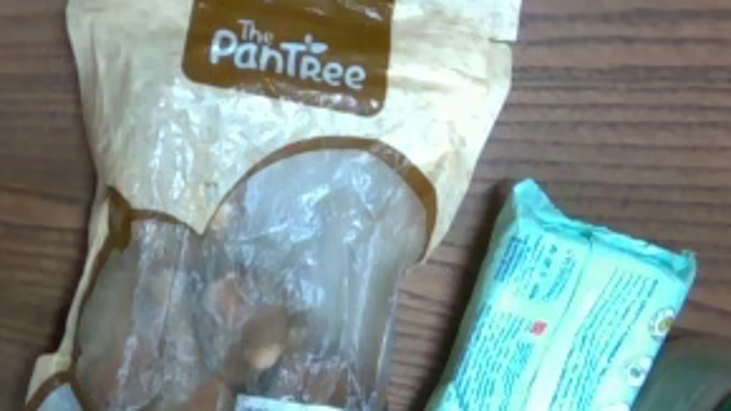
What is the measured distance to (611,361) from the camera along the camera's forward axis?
1.038 feet

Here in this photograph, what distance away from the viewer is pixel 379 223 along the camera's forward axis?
29.1 centimetres

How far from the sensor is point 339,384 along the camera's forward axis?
0.285m

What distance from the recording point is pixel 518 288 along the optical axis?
0.306m

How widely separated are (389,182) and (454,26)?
6.1cm

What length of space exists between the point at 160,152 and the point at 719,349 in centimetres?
21.7

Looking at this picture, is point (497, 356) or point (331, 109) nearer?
point (331, 109)

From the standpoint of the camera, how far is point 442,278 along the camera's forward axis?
1.073ft

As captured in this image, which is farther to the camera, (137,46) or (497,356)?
(497,356)

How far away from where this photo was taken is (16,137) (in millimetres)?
290

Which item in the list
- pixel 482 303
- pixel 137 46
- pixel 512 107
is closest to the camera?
pixel 137 46

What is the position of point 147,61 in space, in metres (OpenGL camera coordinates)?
(-0.073, 0.048, -0.270)

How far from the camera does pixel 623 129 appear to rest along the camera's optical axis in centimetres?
34.3

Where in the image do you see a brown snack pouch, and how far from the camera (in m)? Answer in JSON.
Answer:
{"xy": [253, 253], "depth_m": 0.280}

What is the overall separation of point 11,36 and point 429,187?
0.162 metres

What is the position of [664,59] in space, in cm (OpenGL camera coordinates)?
(11.1, 5.5, -34.5)

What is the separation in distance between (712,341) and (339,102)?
7.25 inches

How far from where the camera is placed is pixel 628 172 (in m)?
0.344
